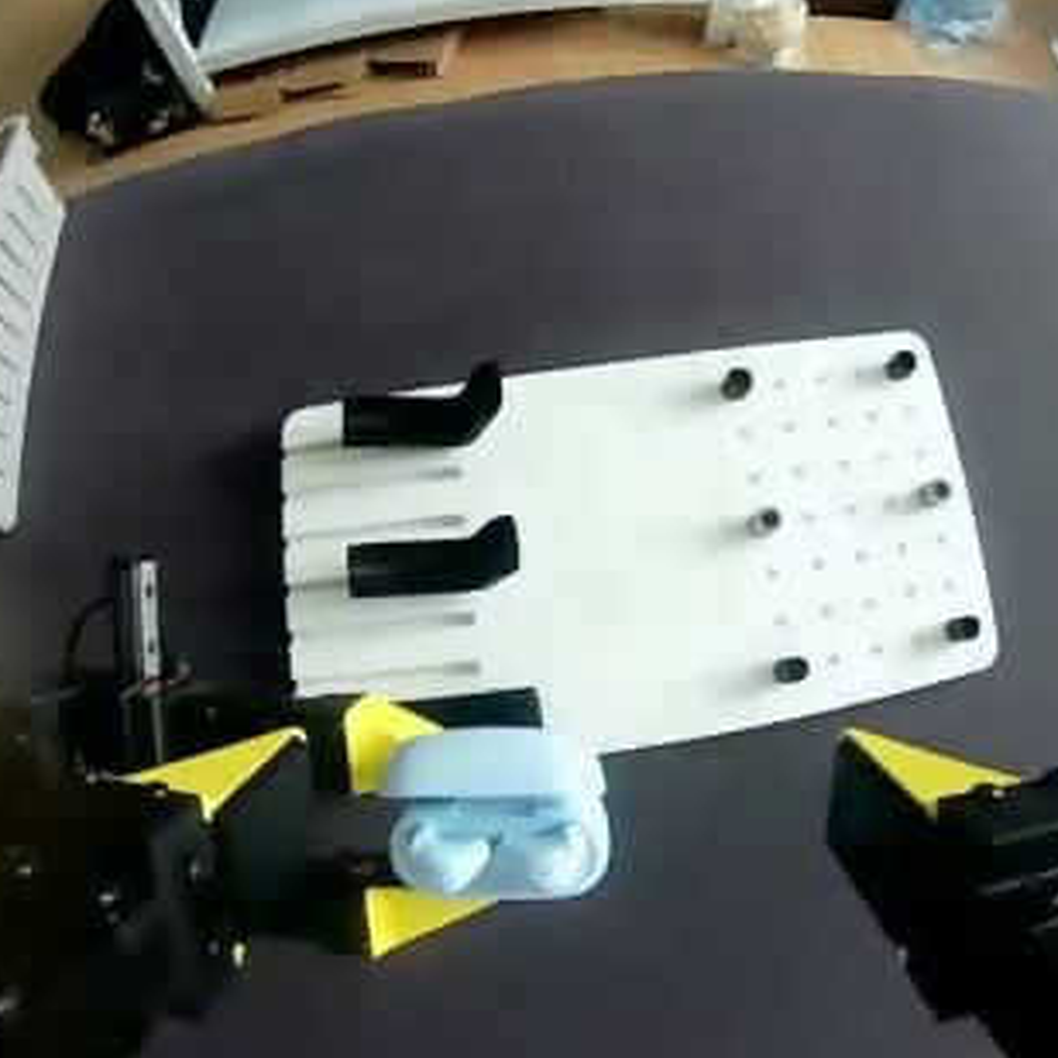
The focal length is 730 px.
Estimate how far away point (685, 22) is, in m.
1.340
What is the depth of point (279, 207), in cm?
34.5
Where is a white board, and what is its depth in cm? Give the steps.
Location: (647, 616)
Endpoints: (608, 364), (656, 743)
Apparent span = √((656 − 608)² + (743 − 364)²) = 382 px
True span ≈ 15.8 cm
Distance from the camera = focal length × true span ÷ apparent span = 730 × 15.8 ÷ 382 = 30.2 cm
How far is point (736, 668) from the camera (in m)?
0.278
